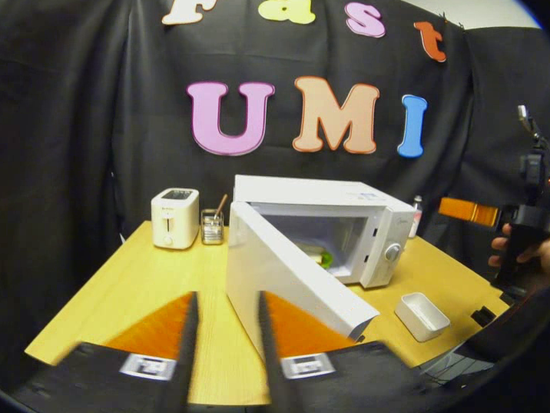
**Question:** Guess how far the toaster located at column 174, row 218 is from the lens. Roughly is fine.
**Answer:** Approximately 62 centimeters.

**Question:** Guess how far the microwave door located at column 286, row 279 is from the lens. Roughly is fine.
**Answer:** Approximately 26 centimeters.

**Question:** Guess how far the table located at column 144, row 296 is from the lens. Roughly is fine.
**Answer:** Approximately 45 centimeters.

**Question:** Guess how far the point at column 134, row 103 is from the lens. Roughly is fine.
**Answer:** Approximately 72 centimeters.

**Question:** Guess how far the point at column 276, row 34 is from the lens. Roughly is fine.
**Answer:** Approximately 71 centimeters.

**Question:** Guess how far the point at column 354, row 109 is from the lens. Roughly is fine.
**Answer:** Approximately 82 centimeters.

